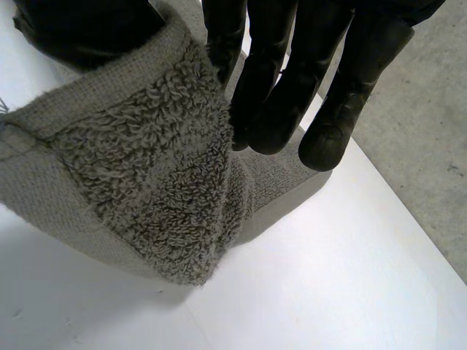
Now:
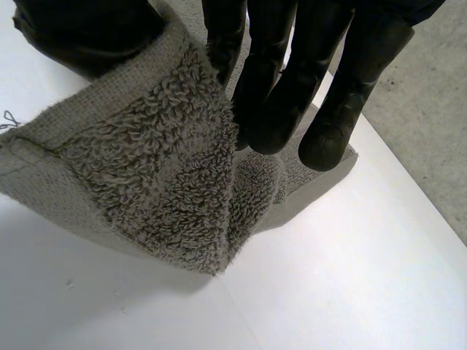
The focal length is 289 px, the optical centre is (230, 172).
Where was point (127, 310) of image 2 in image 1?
[81, 339]
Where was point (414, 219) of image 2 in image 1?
[390, 229]
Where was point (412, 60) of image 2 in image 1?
[388, 73]
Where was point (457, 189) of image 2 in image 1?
[432, 198]
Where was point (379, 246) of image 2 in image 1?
[352, 257]
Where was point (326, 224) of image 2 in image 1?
[299, 238]
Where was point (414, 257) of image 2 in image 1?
[388, 267]
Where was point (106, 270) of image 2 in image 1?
[60, 297]
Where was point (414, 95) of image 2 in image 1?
[390, 106]
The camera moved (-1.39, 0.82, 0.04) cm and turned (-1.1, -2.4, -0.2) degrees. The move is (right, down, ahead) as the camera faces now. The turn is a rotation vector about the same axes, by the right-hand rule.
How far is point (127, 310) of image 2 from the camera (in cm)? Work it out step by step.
Match in image 1: (81, 339)
Lens distortion: small
With the camera's turn undone = (81, 339) rotated by (1.1, 2.4, 0.2) degrees = (97, 328)
Shift in x = 97 - 127 = -30 px
Pixels from centre = 97 - 230 = -133 px
Depth = (focal length × move right - pixels from centre × move ahead) / shift = (289 × (-1.39) - (-133) × 0.04) / (-30) = (-401.71 - (-5.32)) / (-30) = -396.39 / (-30) = 13.2 cm
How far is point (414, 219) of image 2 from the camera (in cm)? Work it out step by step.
Match in image 1: (390, 229)
Lens distortion: small
With the camera's turn undone = (390, 229) rotated by (1.1, 2.4, 0.2) degrees = (405, 225)
Shift in x = 405 - 414 = -9 px, too small to triangulate
Depth by eye ≈ 42.6 cm
